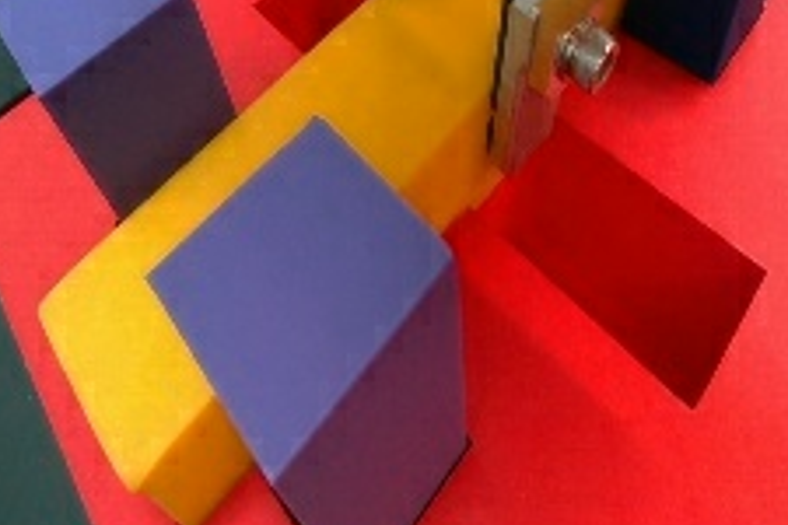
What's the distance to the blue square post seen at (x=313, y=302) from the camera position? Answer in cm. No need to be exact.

7 cm

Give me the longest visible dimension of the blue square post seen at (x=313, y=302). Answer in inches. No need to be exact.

2 in

